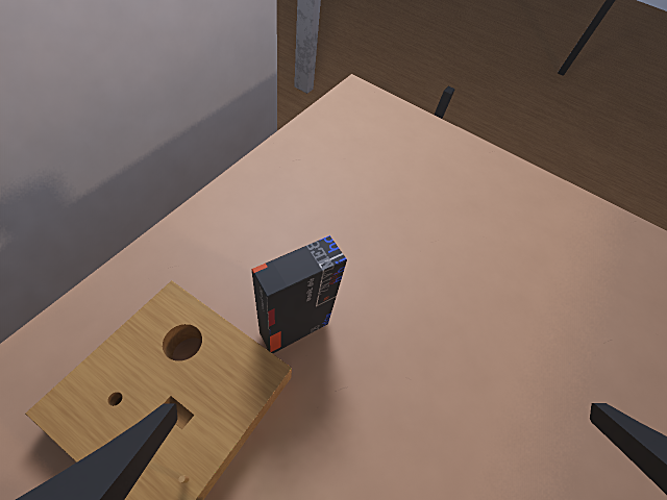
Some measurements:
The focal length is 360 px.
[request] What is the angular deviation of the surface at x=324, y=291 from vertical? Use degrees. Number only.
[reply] 0
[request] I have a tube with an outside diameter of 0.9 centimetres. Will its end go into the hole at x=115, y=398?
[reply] Yes
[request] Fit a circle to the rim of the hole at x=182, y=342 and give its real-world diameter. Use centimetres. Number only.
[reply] 4.4
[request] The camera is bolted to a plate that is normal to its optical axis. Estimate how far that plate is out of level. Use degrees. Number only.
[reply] 34
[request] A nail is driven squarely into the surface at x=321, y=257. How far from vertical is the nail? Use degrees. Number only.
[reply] 0
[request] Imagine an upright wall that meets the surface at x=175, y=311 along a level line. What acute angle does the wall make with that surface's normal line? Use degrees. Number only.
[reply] 0
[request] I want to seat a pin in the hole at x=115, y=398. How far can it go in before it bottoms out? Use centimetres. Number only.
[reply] 2.2
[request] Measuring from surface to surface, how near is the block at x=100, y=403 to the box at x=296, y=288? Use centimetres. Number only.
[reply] 0.8
